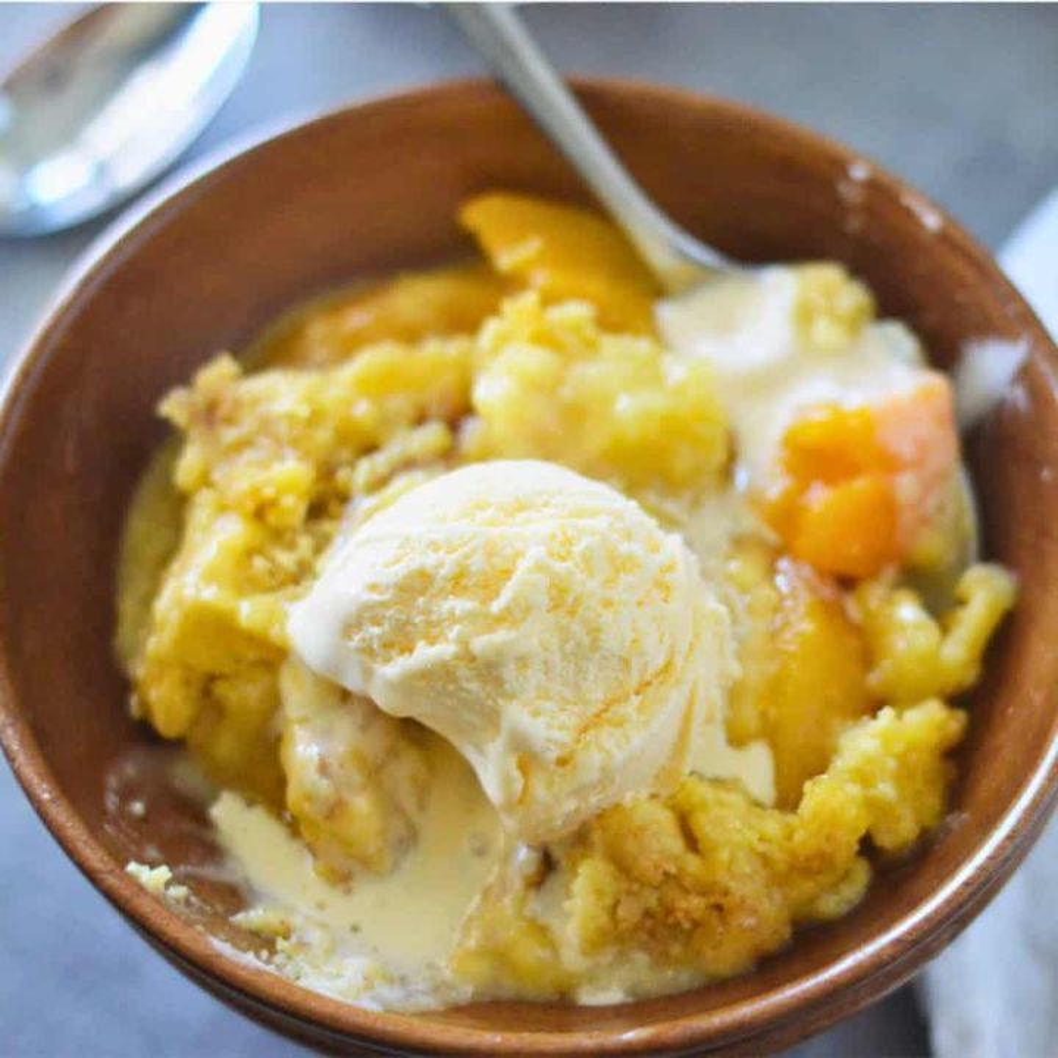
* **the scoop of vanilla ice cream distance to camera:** 12 inches.
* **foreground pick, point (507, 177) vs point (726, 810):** Point (726, 810).
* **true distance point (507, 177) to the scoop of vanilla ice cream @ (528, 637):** 4 inches.
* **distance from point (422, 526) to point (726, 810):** 2 inches.
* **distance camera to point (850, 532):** 13 inches.
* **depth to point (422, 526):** 12 inches.
